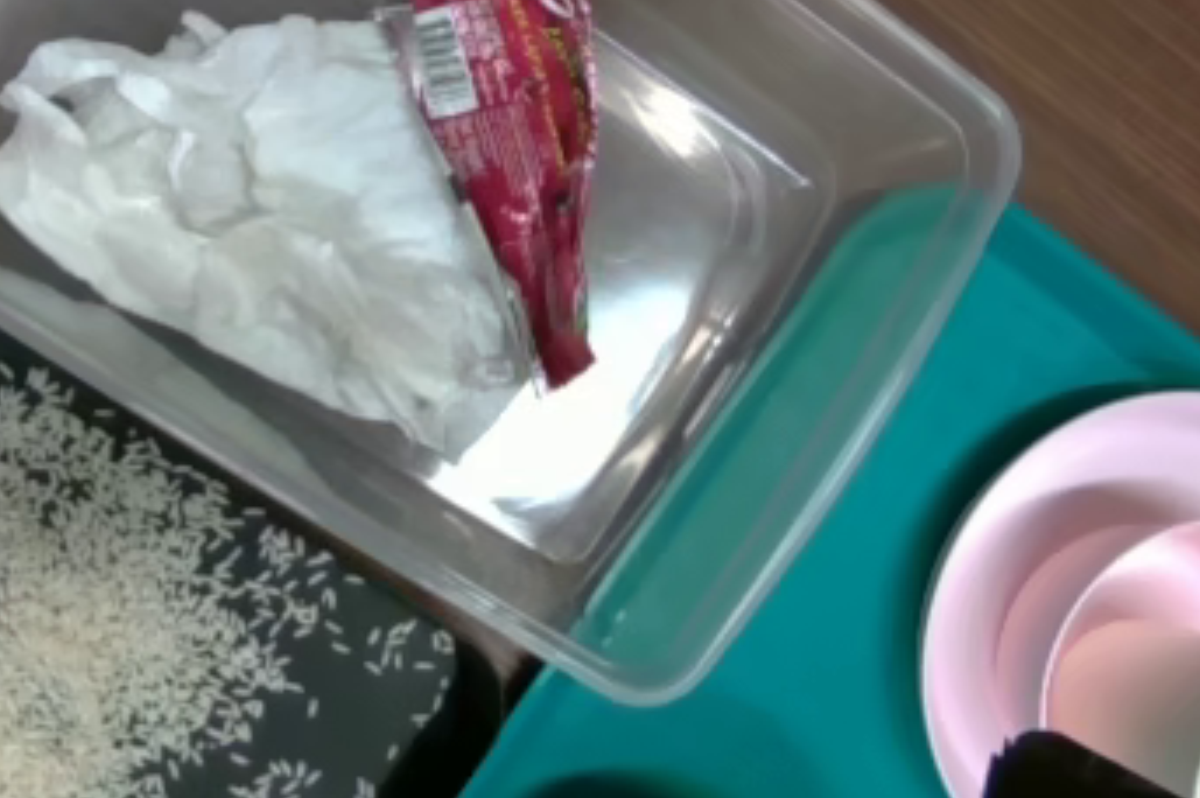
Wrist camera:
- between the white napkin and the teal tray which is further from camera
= teal tray
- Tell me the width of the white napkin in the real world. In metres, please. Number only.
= 0.152
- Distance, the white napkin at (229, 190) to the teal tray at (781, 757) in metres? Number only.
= 0.272
